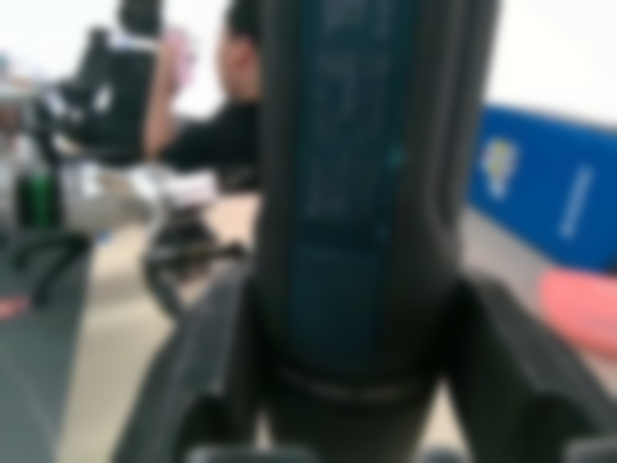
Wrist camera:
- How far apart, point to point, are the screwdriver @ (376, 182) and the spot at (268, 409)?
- About 5.3cm
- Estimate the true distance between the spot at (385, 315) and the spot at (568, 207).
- About 59.1cm
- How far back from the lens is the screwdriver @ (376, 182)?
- About 5.8cm
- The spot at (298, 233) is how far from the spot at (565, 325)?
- About 44.9cm
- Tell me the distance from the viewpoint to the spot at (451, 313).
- About 7.4cm
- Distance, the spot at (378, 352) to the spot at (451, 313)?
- About 1.6cm
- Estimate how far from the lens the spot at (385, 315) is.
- About 6.5cm
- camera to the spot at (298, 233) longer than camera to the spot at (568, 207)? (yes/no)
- No
